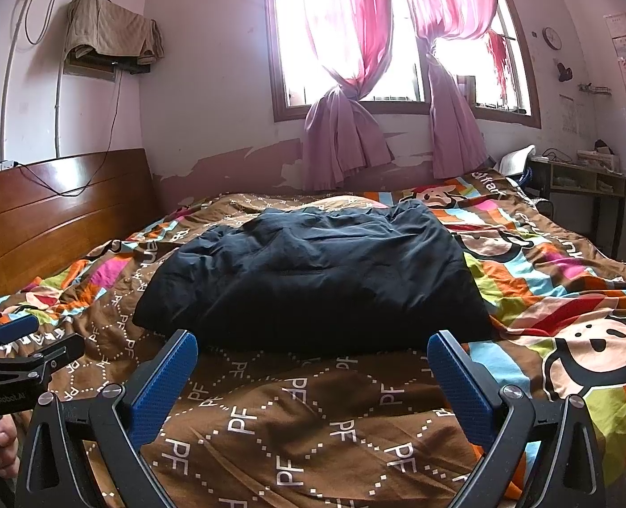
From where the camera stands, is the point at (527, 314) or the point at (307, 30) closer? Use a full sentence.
Looking at the point at (527, 314) and the point at (307, 30), the camera sits closer to the point at (527, 314).

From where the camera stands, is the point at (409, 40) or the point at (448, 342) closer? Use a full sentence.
Looking at the point at (409, 40) and the point at (448, 342), the camera sits closer to the point at (448, 342).

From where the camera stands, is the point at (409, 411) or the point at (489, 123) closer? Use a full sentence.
Looking at the point at (409, 411) and the point at (489, 123), the camera sits closer to the point at (409, 411).

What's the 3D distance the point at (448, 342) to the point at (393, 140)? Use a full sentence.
Between the point at (448, 342) and the point at (393, 140), the distance is 1.499m.

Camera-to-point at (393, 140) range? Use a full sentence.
Looking through the camera, the point at (393, 140) is about 1.382m away.

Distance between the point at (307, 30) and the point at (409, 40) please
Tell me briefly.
The point at (307, 30) and the point at (409, 40) are 0.601m apart.

